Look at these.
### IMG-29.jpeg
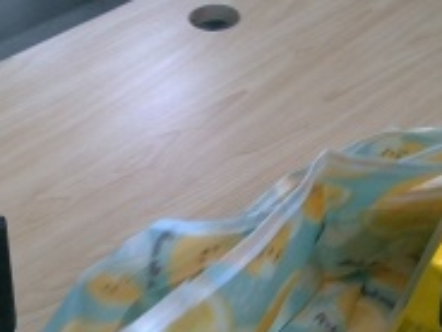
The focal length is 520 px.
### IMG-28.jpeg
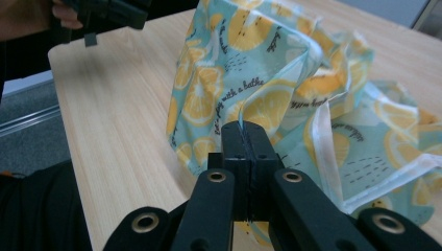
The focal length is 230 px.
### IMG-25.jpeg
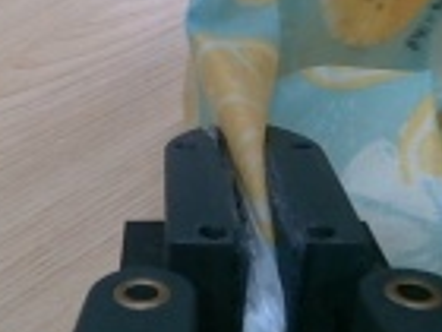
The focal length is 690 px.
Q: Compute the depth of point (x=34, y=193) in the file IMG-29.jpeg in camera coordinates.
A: 352 millimetres
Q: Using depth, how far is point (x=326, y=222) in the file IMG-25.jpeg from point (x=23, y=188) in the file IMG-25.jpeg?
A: 161 millimetres
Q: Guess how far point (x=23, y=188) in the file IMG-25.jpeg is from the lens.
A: 224 millimetres
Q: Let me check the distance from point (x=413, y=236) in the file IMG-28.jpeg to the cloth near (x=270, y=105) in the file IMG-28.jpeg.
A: 78 millimetres
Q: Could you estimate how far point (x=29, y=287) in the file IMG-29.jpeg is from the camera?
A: 297 millimetres
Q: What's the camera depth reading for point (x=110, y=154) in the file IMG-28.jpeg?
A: 253 millimetres
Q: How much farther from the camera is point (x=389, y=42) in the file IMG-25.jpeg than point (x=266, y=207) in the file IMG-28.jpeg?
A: 107 millimetres
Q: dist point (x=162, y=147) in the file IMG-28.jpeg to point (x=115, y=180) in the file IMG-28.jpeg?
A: 58 millimetres
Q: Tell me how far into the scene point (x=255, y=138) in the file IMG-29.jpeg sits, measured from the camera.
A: 393 millimetres
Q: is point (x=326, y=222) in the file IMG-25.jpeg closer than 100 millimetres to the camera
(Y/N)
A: Y
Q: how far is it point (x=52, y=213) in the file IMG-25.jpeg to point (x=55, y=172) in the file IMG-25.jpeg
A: 16 millimetres
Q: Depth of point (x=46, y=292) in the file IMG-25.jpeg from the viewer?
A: 203 millimetres
